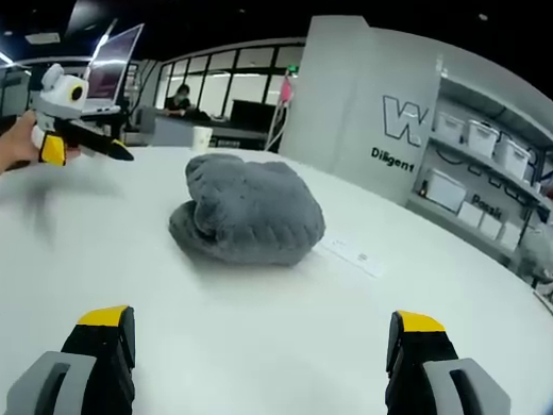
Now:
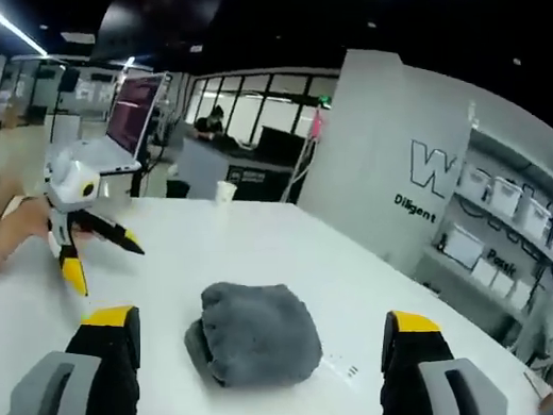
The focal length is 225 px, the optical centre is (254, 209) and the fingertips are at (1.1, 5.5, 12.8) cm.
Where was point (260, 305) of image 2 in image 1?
[252, 169]
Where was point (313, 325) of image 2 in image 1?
[311, 194]
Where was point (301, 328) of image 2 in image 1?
[299, 189]
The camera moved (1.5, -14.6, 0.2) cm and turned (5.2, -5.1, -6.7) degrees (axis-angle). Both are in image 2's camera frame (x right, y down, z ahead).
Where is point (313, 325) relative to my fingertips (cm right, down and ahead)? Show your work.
In image 1: (311, 194)
Lens distortion: too large to triangulate
Estimated depth ≈ 26.9 cm
Right of the camera ≈ 7.9 cm
Down from the camera ≈ 15.6 cm
Offset = (right, down, depth) − fingertips = (7.9, 15.6, 26.9) − (1.1, 5.5, 12.8) = (6.8, 10.1, 14.1) cm
If I closed now, would that point be between the fingertips? no
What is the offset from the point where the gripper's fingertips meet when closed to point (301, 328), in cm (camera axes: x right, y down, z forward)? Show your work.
In image 1: (299, 189)
Lens distortion: too large to triangulate
Estimated depth ≈ 24.8 cm
Right of the camera ≈ 5.8 cm
Down from the camera ≈ 14.7 cm
Offset = (right, down, depth) − fingertips = (5.8, 14.7, 24.8) − (1.1, 5.5, 12.8) = (4.7, 9.2, 12.0) cm
If I closed now, would that point be between the fingertips? no
